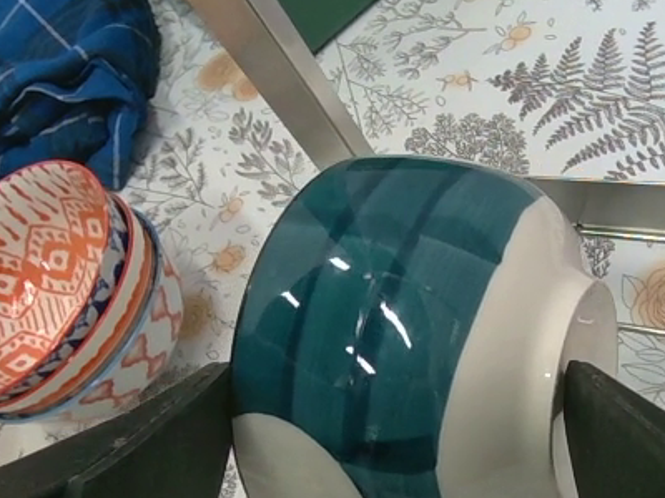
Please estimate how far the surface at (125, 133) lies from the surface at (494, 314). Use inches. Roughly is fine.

about 15 in

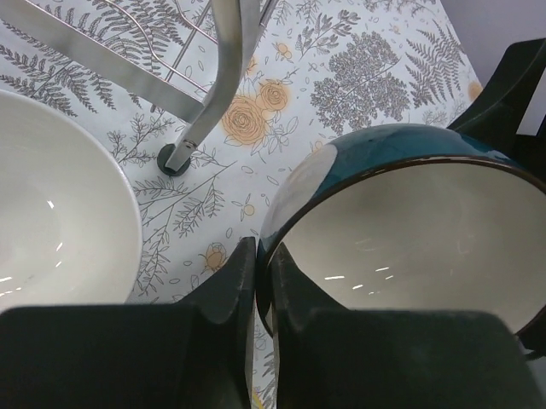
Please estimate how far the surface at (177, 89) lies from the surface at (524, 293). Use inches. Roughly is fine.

about 7 in

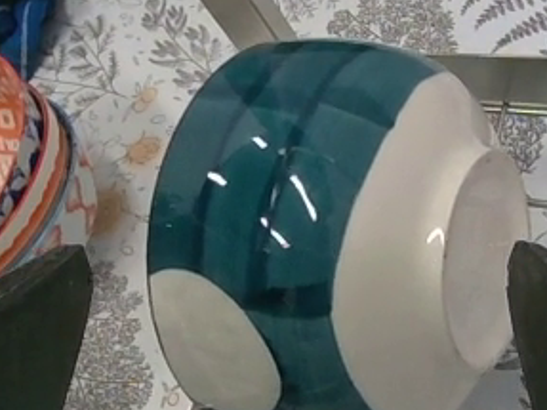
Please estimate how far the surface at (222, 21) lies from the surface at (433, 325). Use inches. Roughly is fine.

about 5 in

